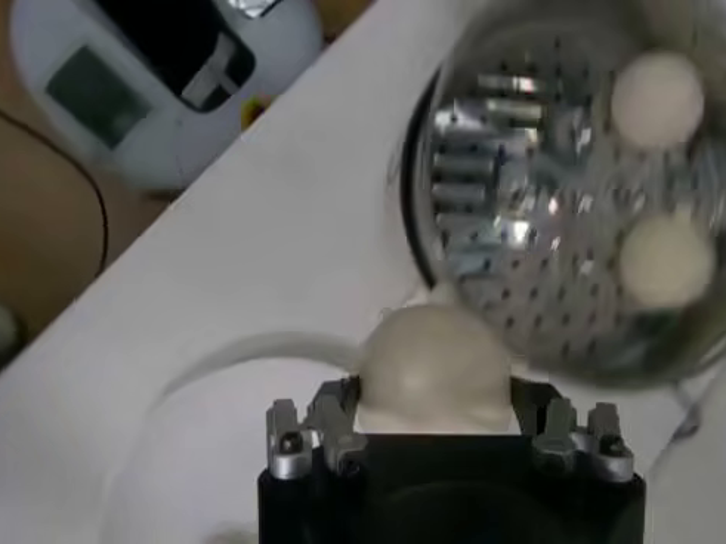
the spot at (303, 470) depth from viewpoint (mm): 142
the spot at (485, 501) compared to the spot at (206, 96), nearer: spot at (485, 501)
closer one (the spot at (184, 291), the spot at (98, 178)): spot at (184, 291)
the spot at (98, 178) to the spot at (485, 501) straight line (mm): 1266
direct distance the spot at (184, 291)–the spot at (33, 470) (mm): 208
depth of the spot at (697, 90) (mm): 360
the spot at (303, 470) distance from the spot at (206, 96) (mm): 993
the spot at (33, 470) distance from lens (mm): 477
